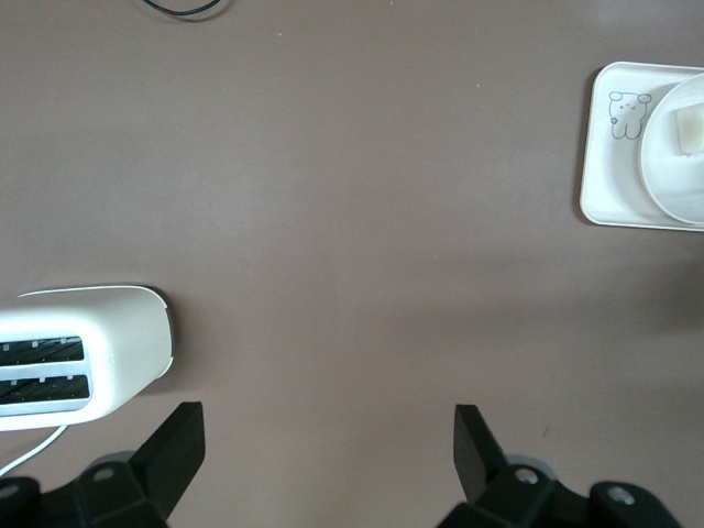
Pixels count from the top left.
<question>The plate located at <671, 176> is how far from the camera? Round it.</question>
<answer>60 centimetres</answer>
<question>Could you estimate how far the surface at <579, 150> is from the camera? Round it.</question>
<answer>60 centimetres</answer>
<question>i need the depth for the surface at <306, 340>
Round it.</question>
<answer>61 centimetres</answer>
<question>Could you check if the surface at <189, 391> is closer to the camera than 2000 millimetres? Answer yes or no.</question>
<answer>yes</answer>
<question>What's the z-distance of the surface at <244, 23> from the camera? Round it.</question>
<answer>57 centimetres</answer>
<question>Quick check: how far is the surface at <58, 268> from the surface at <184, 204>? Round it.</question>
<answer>20 centimetres</answer>
